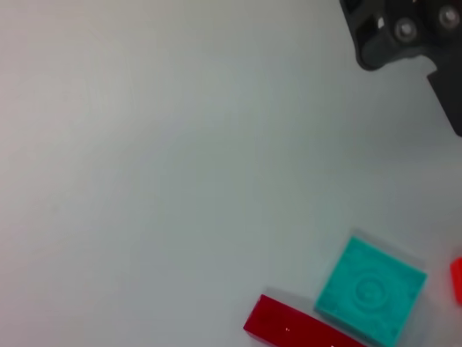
**Is the teal block at (369, 295) broader than 0.06 m?
Options: No | Yes**
No

**From the camera's view, compared with the long dark red block at (282, 326), is the teal block at (369, 295) right or left?
Options: right | left**
right

